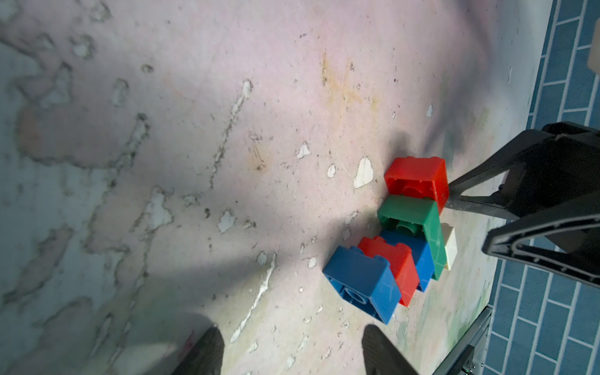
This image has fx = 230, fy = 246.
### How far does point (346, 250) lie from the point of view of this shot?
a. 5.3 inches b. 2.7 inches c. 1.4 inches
a.

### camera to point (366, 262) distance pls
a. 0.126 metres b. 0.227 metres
a.

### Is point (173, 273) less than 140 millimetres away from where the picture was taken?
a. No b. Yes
b.

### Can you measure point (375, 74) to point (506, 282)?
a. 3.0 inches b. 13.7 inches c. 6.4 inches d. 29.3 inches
d.

